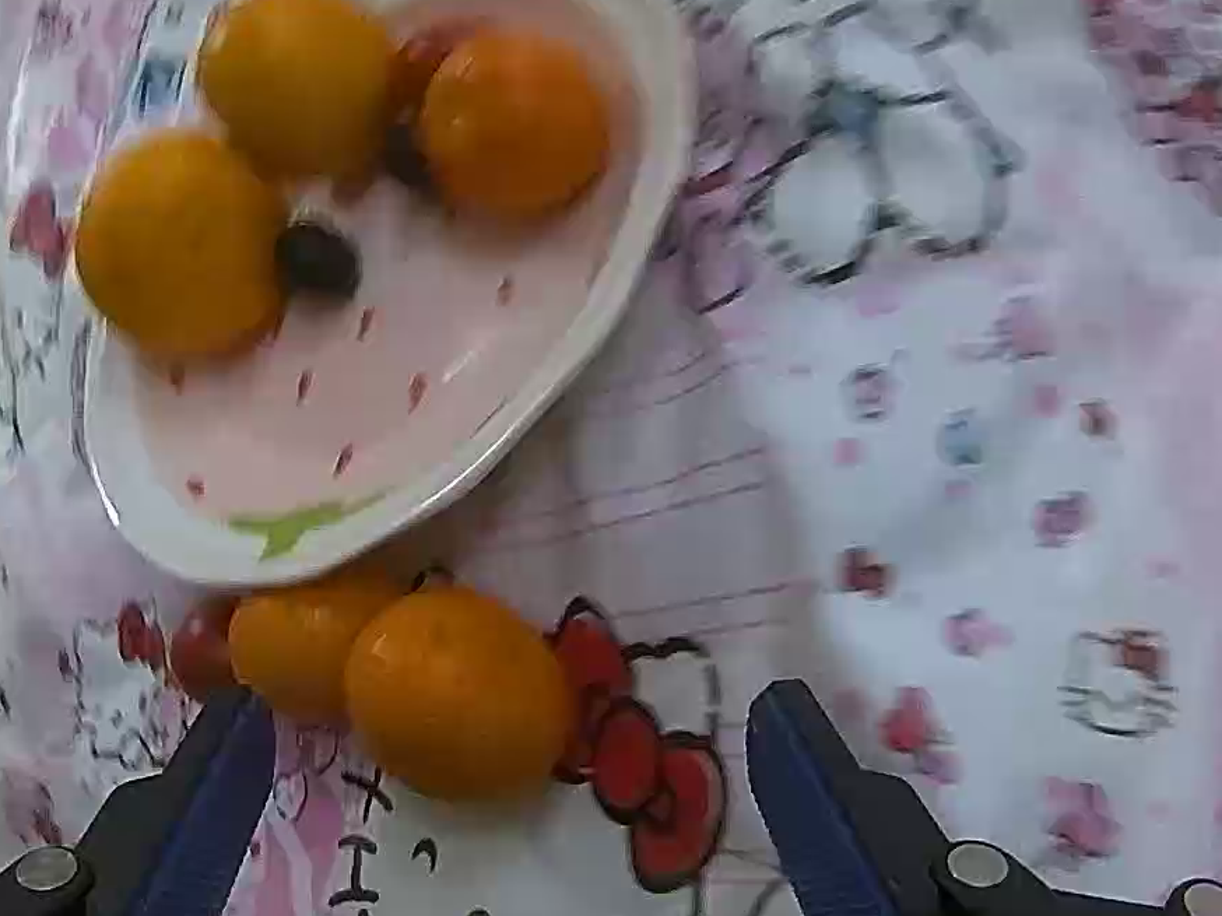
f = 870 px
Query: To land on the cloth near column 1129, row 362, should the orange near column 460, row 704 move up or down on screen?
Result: Up.
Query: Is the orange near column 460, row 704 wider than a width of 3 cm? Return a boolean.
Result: True
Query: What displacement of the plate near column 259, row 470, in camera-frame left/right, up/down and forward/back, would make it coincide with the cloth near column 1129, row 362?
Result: Right by 17.4 cm, up by 1.8 cm and back by 10.0 cm.
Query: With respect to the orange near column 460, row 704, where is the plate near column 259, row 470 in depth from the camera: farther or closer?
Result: Farther.
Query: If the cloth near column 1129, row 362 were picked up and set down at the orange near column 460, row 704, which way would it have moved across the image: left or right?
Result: Left.
